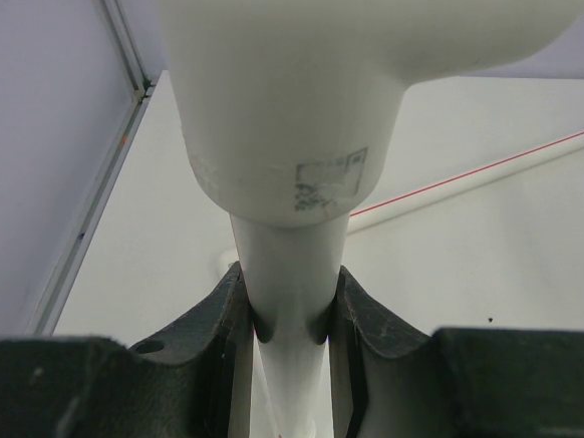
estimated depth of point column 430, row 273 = 443 millimetres.
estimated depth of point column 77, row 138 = 552 millimetres.
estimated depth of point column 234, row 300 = 104 millimetres.
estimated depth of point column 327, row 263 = 98 millimetres.
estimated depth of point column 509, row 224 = 478 millimetres.
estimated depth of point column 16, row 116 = 441 millimetres.
